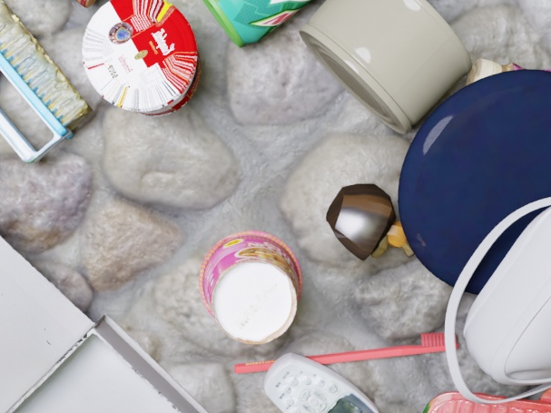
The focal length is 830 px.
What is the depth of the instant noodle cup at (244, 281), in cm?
72.4
